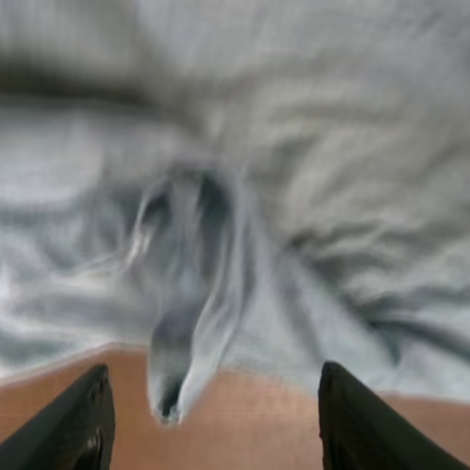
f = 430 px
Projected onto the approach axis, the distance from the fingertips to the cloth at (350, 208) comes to 3.2 inches.
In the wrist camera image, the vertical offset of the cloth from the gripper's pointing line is 0.4 inches up.
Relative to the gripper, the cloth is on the right.
